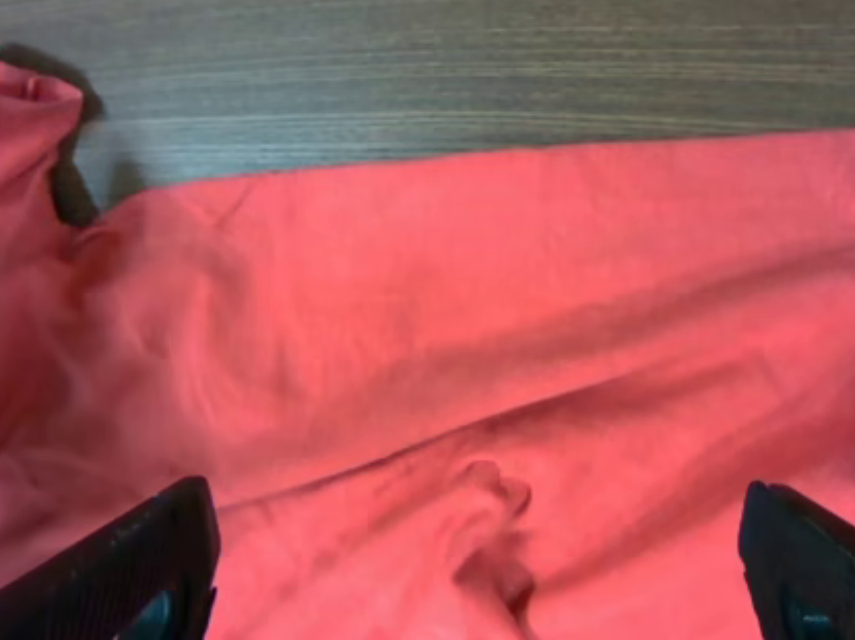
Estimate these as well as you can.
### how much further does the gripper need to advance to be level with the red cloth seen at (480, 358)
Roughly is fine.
Roughly 152 millimetres.

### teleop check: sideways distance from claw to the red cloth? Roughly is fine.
Left 6 millimetres.

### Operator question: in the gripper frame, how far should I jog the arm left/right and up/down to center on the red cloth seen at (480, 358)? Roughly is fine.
Left 6 millimetres / down 70 millimetres.

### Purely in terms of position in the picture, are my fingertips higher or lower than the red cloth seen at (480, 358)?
Lower.

